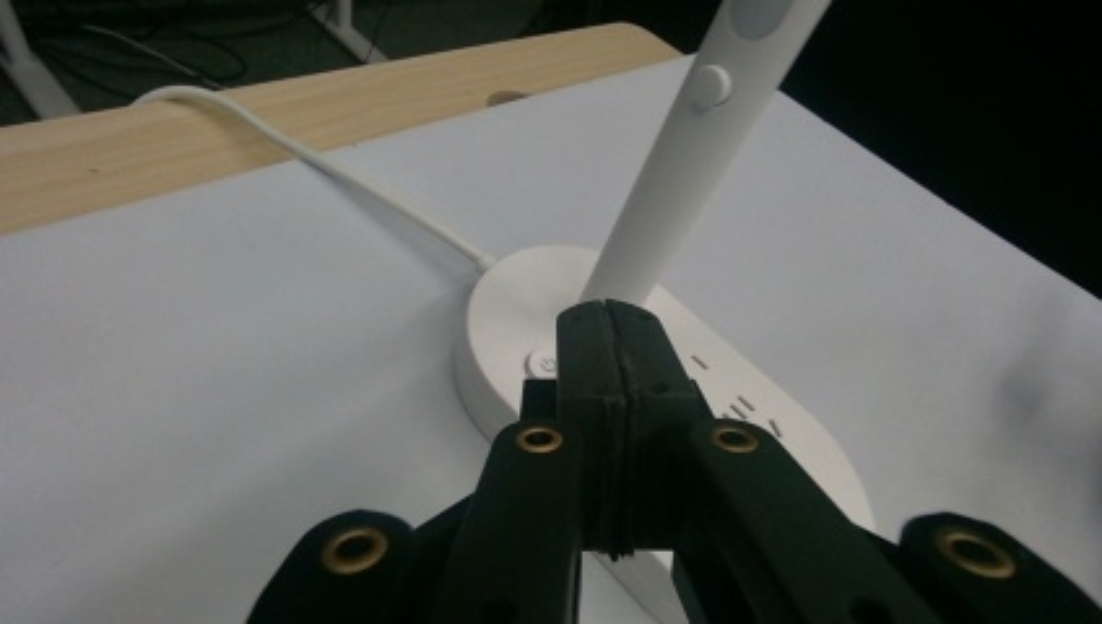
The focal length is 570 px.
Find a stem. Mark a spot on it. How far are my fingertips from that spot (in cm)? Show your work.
Where the fingertips would meet: at (599, 349), depth ≈ 11.4 cm
Stem: at (690, 157), depth ≈ 15.2 cm
Forward = object depth - fingertip depth = 15.2 - 11.4 = 3.8 cm
Right of the fingertips ≈ 2.8 cm
Down from the fingertips ≈ -4.9 cm
Total distance = √(forward² + right² + down²) = √(3.8² + 2.8² + (-4.9)²) = 6.8 cm
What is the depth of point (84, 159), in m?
0.272
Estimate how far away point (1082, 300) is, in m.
0.421
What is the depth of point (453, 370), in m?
0.232
